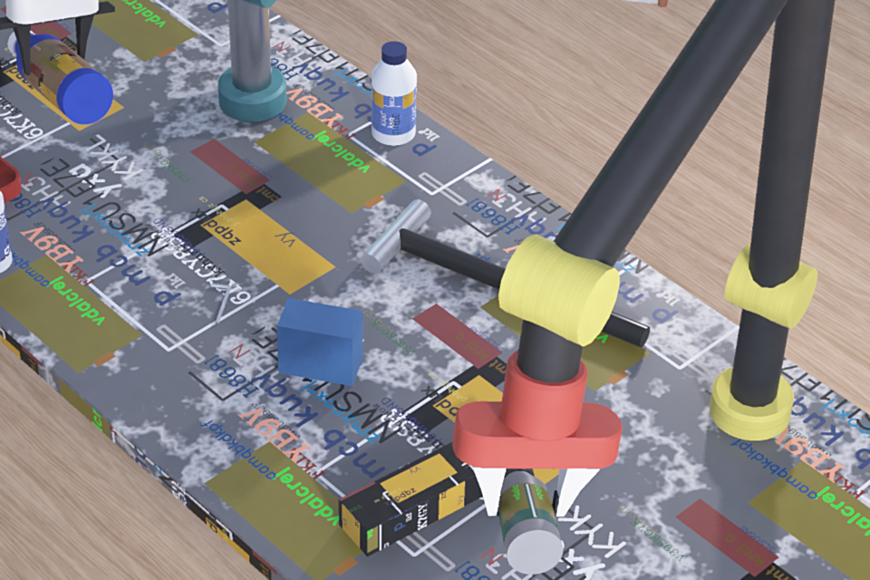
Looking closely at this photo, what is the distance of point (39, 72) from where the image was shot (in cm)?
215.5

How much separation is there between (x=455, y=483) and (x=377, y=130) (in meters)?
0.59

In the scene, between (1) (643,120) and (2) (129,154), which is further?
(2) (129,154)

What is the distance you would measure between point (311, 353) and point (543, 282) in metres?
0.68

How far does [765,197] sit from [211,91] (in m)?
0.87

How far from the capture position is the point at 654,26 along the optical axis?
4.03 meters

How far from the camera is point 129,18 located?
2.80 meters

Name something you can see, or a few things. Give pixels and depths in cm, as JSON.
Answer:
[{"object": "bottle", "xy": [393, 96], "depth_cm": 256.8}, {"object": "box", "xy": [408, 499], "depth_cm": 215.1}]

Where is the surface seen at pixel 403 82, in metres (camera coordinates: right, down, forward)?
(-0.037, -0.243, 2.561)

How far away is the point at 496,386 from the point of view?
7.622 feet

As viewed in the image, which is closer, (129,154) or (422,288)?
(422,288)

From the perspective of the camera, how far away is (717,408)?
2270 millimetres

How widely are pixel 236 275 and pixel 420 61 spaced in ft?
5.12

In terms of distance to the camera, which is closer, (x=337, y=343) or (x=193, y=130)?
(x=337, y=343)

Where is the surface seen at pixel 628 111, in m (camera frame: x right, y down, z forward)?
(0.340, -0.314, 3.844)

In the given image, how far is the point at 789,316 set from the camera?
2146 mm

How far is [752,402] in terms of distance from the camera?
2255 millimetres

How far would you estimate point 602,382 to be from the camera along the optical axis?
2.33 meters
